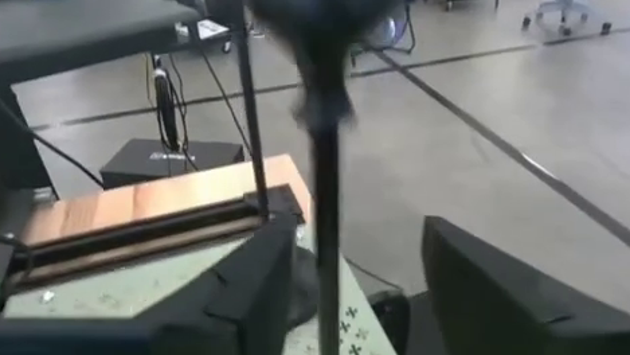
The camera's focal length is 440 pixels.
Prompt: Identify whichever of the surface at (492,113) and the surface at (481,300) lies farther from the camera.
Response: That's the surface at (492,113).

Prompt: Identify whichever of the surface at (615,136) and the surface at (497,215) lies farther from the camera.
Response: That's the surface at (615,136).

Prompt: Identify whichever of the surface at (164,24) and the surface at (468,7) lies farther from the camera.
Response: That's the surface at (468,7).

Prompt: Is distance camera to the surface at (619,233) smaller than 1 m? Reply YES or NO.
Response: NO.

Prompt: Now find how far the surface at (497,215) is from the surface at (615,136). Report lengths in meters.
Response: I'd say 1.00 m.

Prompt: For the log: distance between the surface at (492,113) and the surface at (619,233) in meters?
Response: ~1.02 m

